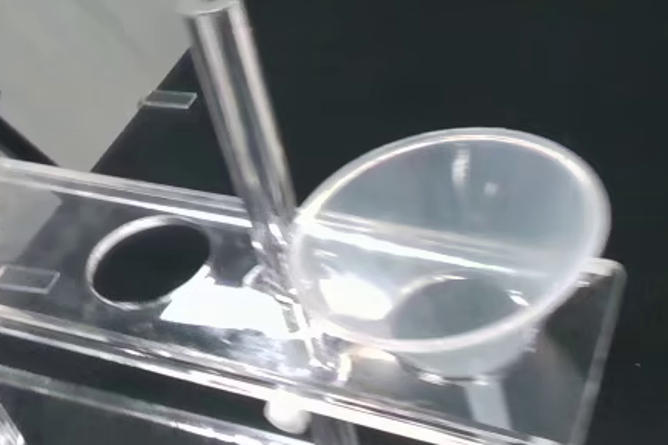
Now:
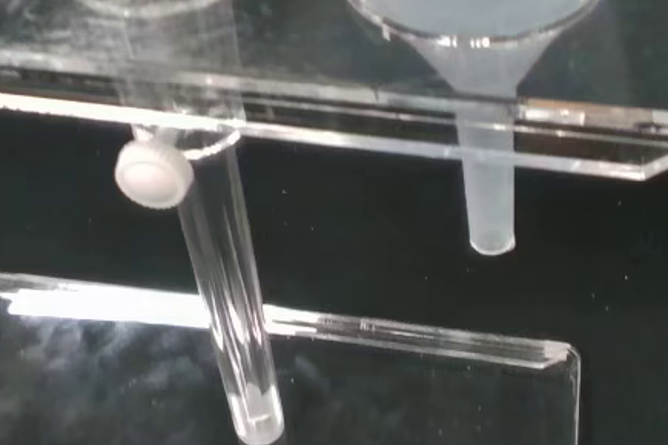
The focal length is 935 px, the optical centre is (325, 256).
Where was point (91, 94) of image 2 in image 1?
[254, 385]
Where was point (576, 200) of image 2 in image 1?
[639, 399]
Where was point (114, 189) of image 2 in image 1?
hidden
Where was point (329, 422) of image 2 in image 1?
out of view
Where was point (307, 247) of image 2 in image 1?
hidden
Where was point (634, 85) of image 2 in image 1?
[527, 416]
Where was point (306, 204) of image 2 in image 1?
hidden
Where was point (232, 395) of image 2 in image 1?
out of view
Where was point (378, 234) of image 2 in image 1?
hidden
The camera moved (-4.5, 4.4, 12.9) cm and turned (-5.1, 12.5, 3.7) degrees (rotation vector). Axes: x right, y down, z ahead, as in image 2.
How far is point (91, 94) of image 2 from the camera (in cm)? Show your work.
Same point in image 1: (254, 385)
Lens distortion: small
With the camera's turn undone = (254, 385) rotated by (5.1, -12.5, -3.7) degrees = (50, 315)
Parallax in y = 315 - 94 = 221 px
Pixels from centre = 315 - 256 = 59 px
Depth = (focal length * move down - pixels from centre * move ahead) / parallax = (935 * 4.4 - 59 * 12.9) / 221 = (4114 - 761.1) / 221 = 3352.9 / 221 = 15.2 cm
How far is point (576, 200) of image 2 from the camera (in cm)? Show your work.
Same point in image 1: (639, 399)
Lens distortion: small
With the camera's turn undone = (639, 399) rotated by (5.1, -12.5, -3.7) degrees = (428, 297)
Parallax in x = 428 - 576 = -148 px
Pixels from centre = 428 - 325 = 103 px
Depth = (focal length * move right - pixels from centre * move ahead) / parallax = (935 * (-4.5) - 103 * 12.9) / (-148) = (-4207.5 - 1328.7) / (-148) = -5536.2 / (-148) = 37.4 cm
